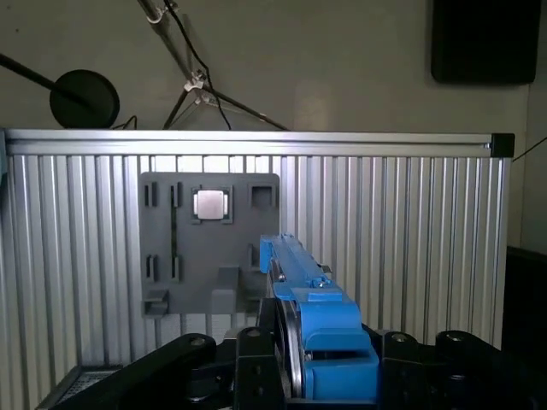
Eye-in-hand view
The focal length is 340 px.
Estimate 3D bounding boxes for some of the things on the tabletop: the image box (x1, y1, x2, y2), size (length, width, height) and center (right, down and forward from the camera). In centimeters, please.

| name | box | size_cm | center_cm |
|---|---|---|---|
| gray plastic tray | [139, 173, 279, 317] | [21.3, 20.2, 14.8] | [-9.1, 6.3, 44.9] |

